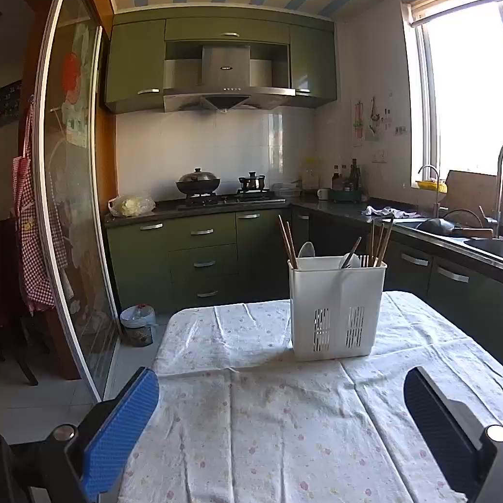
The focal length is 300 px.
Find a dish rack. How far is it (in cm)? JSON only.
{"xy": [335, 306], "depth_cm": 44.0}
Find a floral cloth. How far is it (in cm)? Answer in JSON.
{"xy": [308, 468], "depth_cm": 28.4}
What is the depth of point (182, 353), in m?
0.499
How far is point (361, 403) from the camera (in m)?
0.378
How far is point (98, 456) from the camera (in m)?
0.063
